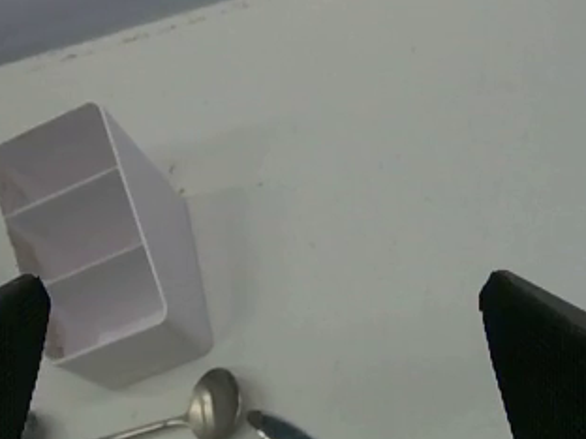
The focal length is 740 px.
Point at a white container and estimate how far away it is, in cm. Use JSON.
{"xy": [96, 220], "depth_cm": 52.4}
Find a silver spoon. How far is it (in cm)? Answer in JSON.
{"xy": [213, 413], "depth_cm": 48.3}
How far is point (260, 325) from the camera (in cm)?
52.7
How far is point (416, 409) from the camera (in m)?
0.459
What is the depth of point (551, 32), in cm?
56.1
